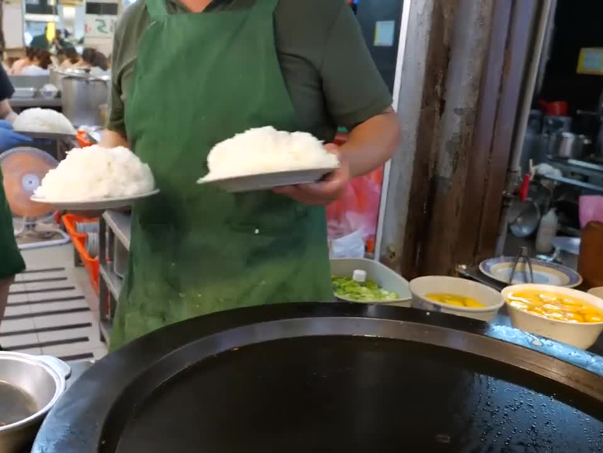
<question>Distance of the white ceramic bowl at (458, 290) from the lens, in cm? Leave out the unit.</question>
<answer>180.8</answer>
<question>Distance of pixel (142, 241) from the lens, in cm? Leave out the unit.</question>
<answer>152.0</answer>
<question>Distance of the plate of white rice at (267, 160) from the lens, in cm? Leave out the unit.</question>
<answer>123.4</answer>
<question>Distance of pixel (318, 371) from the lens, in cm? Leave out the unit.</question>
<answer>115.0</answer>
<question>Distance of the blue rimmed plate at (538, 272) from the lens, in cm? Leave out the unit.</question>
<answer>198.3</answer>
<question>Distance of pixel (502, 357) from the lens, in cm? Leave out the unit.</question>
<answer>117.2</answer>
